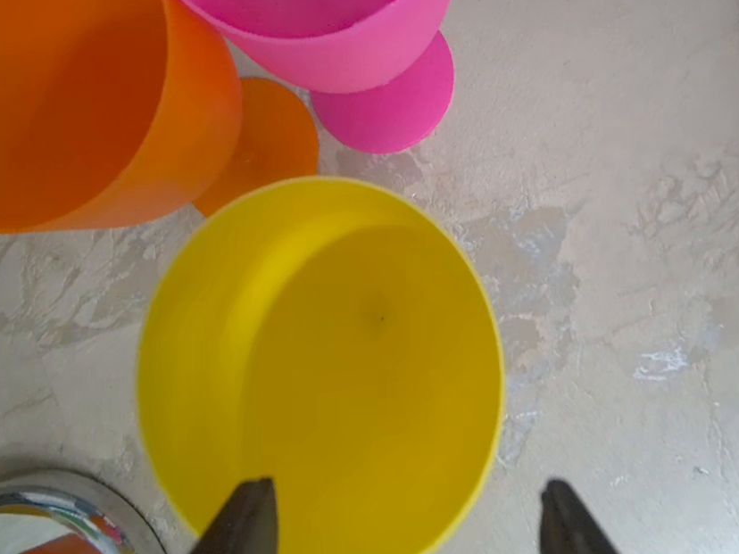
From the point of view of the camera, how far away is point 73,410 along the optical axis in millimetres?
327

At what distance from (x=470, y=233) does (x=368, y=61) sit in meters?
0.152

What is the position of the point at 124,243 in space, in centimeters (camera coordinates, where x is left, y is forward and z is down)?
(12.6, 32.1, -1.9)

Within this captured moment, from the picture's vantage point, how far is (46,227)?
15.2cm

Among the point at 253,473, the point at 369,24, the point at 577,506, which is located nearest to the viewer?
the point at 577,506

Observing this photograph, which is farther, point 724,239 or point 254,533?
point 724,239

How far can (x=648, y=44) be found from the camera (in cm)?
28.1

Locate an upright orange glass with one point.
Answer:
(23, 53)

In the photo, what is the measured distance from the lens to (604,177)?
0.940 ft

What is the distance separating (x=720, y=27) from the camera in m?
0.275

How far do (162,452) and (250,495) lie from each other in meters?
0.061

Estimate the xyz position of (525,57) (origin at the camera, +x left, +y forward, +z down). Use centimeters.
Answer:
(-8.0, 29.0, -10.6)

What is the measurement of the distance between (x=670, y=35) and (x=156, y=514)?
338mm

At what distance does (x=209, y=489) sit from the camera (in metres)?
0.158

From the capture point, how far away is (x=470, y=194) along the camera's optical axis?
11.65 inches

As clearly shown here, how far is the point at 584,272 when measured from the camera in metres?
0.289

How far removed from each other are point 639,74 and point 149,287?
10.57 inches

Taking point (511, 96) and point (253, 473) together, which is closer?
point (253, 473)

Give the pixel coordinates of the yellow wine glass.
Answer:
(321, 379)
